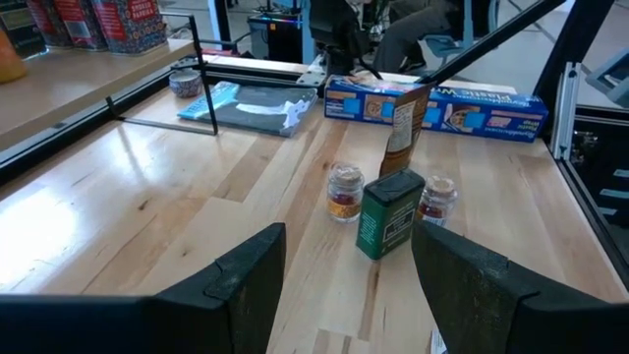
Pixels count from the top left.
Input: How far from the camera would you say the green black pepper tin @ (391, 213) is (cm)?
Output: 29
Input: Quick sanity check: the spot at (595, 289) more than 10 centimetres out from the camera? True or false?
Output: true
Input: What's the z-distance of the spot at (155, 19) from the camera (cm)?
Output: 39
Input: How far into the scene is the spot at (449, 155), counting from the camera (cm)?
Output: 48
